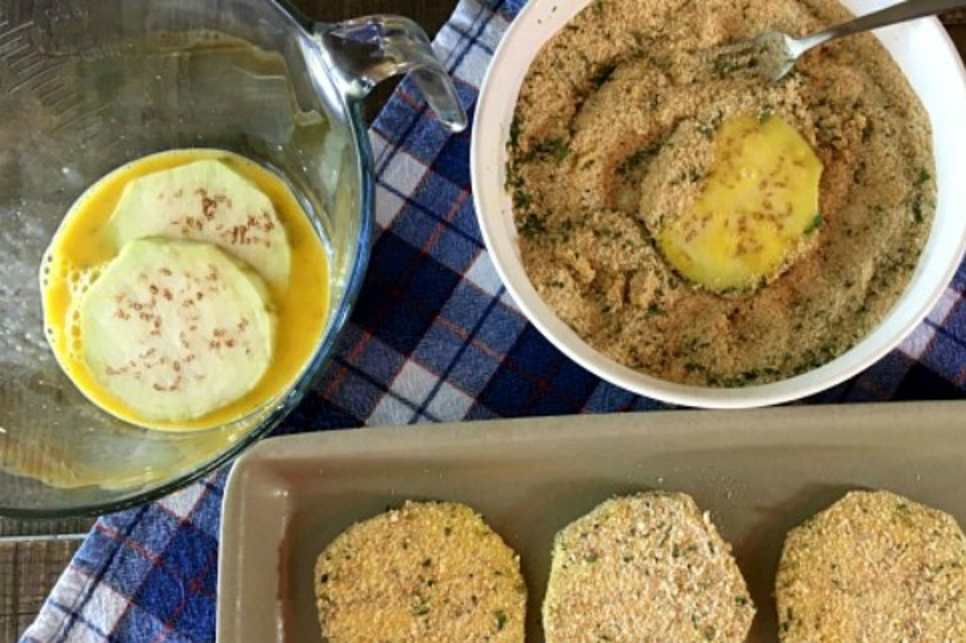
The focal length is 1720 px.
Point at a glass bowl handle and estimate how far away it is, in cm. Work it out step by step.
Position in the image: (387, 59)
Edge pixels: (317, 26), (466, 114)
Apparent span = √((466 - 317)² + (114 - 26)²) = 173 px
Real span ≈ 6.2 cm
Distance from the camera = focal length · real span / apparent span = 1720 · 6.2 / 173 = 61.6 cm
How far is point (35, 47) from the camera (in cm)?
66.1
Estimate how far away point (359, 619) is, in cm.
69.8
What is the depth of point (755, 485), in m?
0.70
